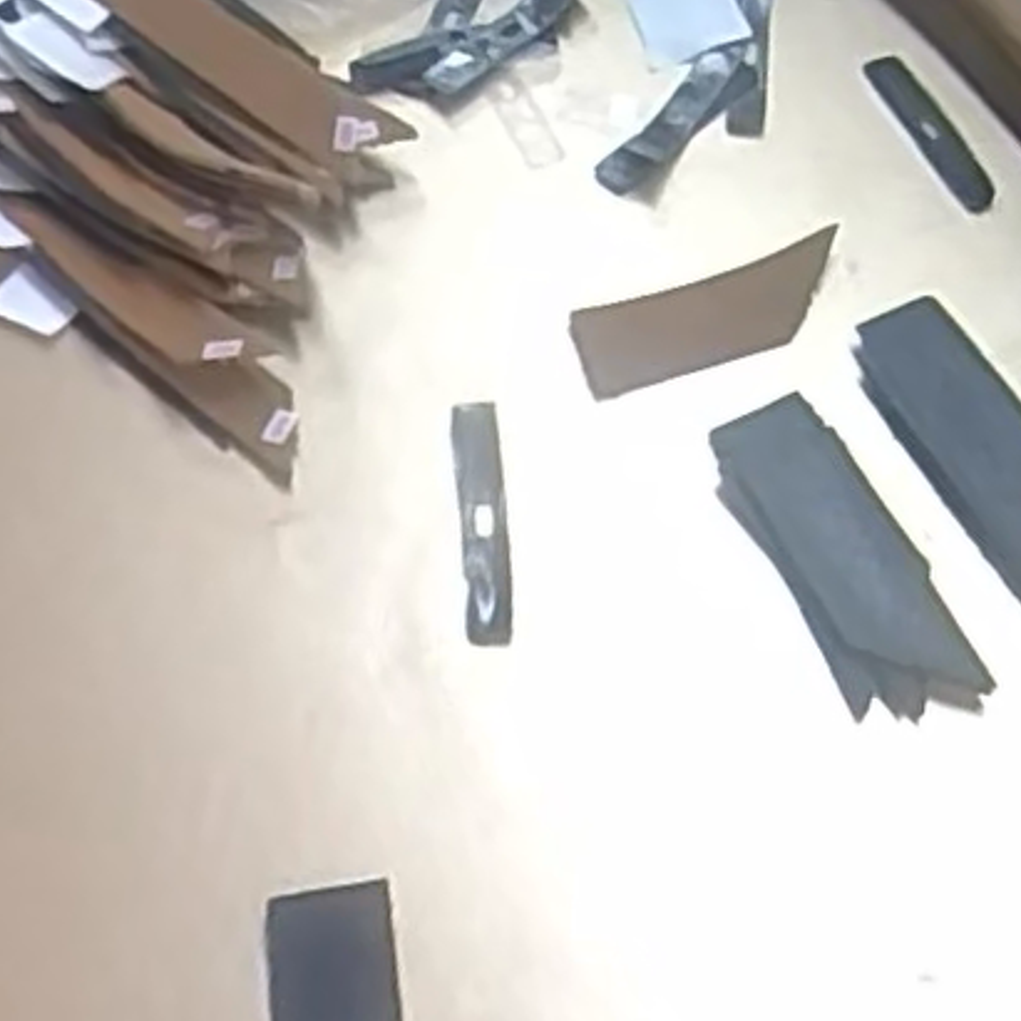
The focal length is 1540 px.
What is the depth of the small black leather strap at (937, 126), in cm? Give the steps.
Opposite edges: (877, 58), (989, 210)
True size ≈ 4.9 cm
Size in the image = sqrt((989 - 877)^2 + (210 - 58)^2) = 189 px
Distance = focal length * true size / size in the image = 1540 * 4.9 / 189 = 39.9 cm
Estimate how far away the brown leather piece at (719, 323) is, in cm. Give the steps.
Opposite edges: (570, 339), (831, 250)
True size ≈ 6.4 cm
Size in the image = sqrt((831 - 570)^2 + (339 - 250)^2) = 276 px
Distance = focal length * true size / size in the image = 1540 * 6.4 / 276 = 35.7 cm
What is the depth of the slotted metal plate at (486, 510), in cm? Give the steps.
Opposite edges: (472, 404), (493, 647)
True size ≈ 5.2 cm
Size in the image = sqrt((493 - 472)^2 + (647 - 404)^2) = 244 px
Distance = focal length * true size / size in the image = 1540 * 5.2 / 244 = 32.8 cm
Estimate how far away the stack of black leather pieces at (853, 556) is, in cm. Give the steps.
Opposite edges: (779, 398), (971, 709)
True size ≈ 7.7 cm
Size in the image = sqrt((971 - 779)^2 + (709 - 398)^2) = 365 px
Distance = focal length * true size / size in the image = 1540 * 7.7 / 365 = 32.5 cm
